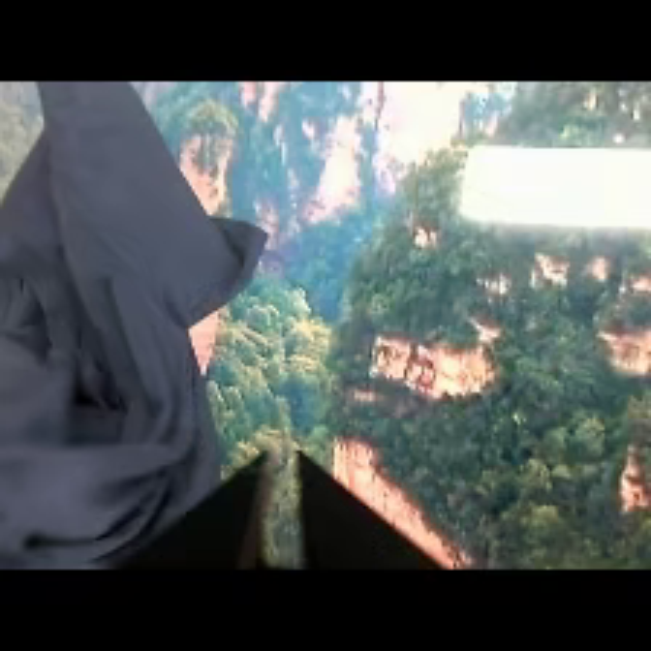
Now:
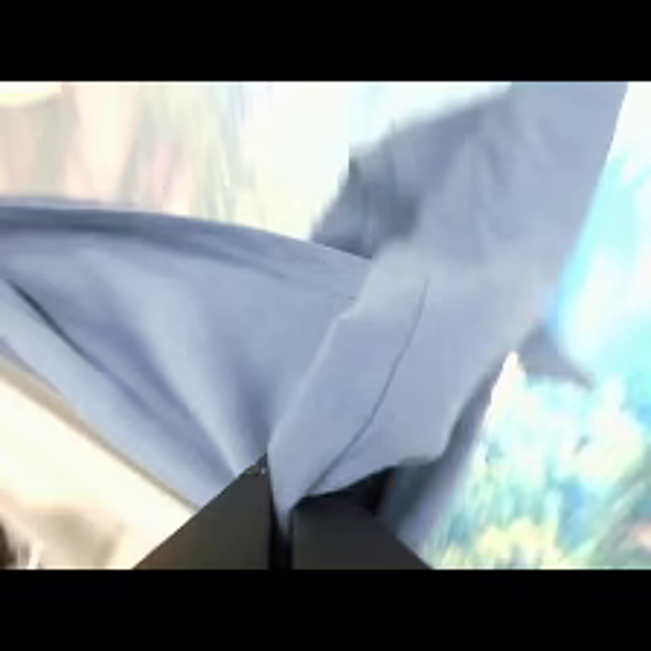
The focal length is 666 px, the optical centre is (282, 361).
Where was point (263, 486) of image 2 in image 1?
on the gripper
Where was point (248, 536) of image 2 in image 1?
on the gripper
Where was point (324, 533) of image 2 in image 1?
on the gripper
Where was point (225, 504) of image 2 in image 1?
on the gripper
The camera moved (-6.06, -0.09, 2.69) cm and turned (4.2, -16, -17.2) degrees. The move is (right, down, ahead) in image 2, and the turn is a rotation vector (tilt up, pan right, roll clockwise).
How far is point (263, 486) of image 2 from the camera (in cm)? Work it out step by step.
In image 1: it moves with the camera, so can't triangulate
Depth ≈ 16.6 cm
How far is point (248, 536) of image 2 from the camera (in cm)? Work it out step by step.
In image 1: it moves with the camera, so can't triangulate
Depth ≈ 13.9 cm
